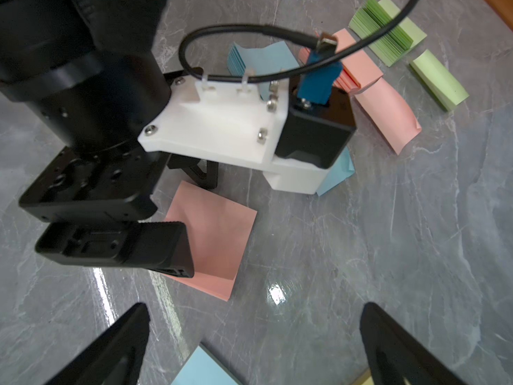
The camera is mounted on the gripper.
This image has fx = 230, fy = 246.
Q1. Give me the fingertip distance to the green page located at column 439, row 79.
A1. 342 mm

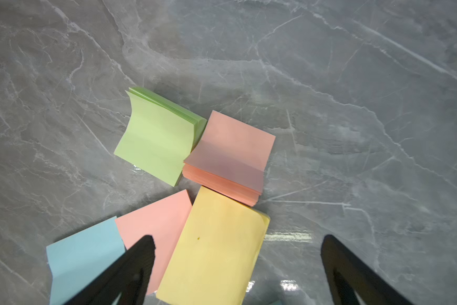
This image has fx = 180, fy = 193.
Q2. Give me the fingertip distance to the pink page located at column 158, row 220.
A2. 125 mm

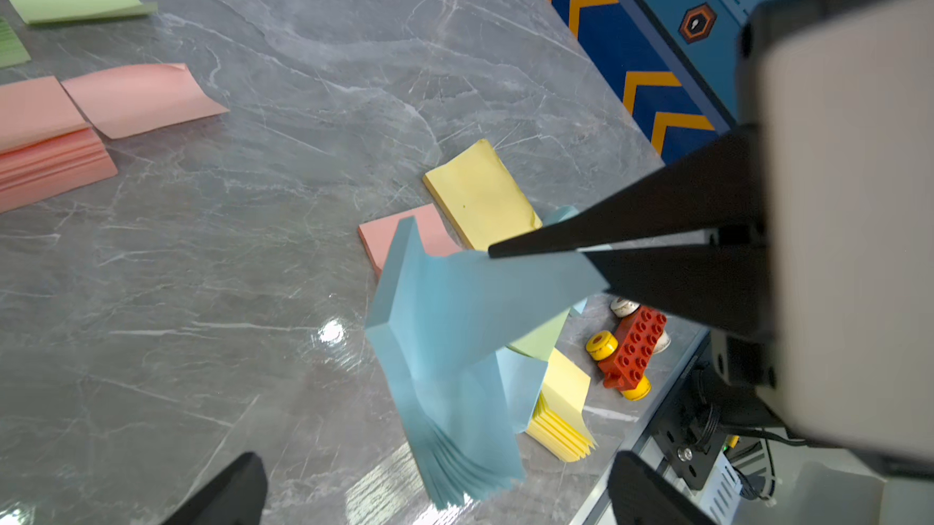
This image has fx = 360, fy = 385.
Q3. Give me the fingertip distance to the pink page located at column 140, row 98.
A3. 326 mm

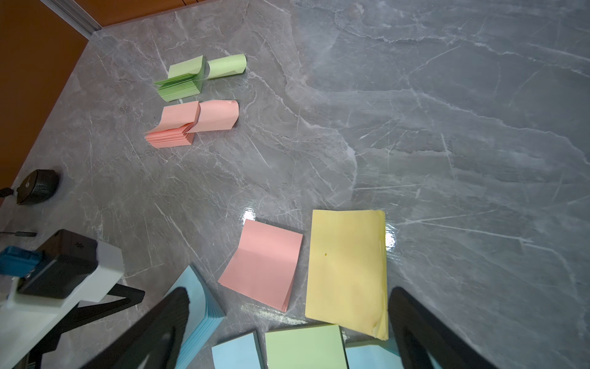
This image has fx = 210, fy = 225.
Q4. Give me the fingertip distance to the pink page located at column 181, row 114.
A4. 360 mm

